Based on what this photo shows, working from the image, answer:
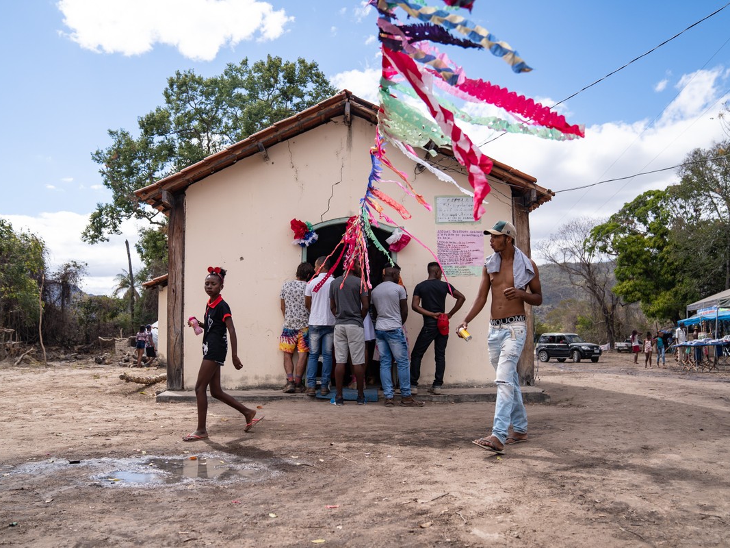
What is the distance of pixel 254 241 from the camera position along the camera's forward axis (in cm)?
870

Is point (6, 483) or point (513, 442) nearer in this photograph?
point (6, 483)

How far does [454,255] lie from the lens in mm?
8730

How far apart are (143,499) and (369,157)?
21.4 feet

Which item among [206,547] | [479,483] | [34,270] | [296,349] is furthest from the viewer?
[34,270]

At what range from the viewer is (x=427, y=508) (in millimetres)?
3234

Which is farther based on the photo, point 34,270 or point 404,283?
point 34,270

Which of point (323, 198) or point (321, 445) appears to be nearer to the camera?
point (321, 445)

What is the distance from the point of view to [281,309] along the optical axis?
848 cm

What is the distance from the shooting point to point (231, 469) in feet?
13.9

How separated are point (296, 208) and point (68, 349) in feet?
78.6

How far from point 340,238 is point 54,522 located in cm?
791

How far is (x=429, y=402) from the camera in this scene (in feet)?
26.4

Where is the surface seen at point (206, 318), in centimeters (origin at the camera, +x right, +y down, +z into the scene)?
(-160, 45, 561)

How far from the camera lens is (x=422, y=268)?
28.9ft

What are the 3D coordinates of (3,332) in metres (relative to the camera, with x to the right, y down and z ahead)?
(-14.31, 2.31, 21.92)

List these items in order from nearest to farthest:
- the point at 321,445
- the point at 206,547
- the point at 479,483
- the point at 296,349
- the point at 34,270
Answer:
the point at 206,547 → the point at 479,483 → the point at 321,445 → the point at 296,349 → the point at 34,270

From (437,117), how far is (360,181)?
569cm

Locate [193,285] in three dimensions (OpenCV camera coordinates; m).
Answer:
(-2.65, 0.18, 8.61)

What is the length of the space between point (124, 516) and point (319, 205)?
6.22 meters

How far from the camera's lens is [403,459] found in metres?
4.41

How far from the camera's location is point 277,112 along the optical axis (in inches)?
946

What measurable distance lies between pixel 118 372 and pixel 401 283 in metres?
11.2
